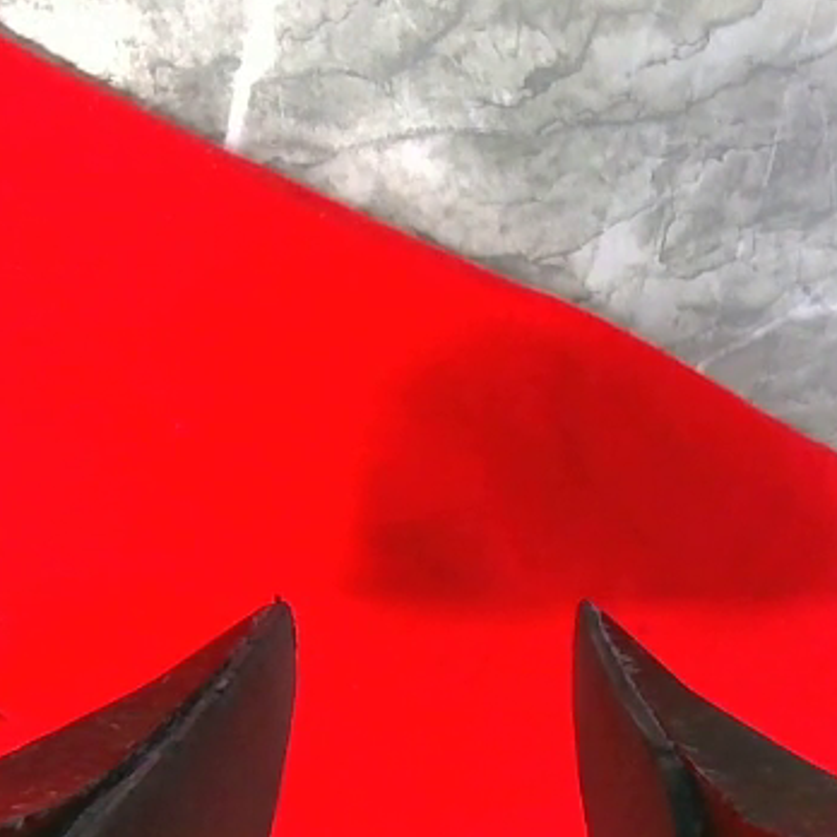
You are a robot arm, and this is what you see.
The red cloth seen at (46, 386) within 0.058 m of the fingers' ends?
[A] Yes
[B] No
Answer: B
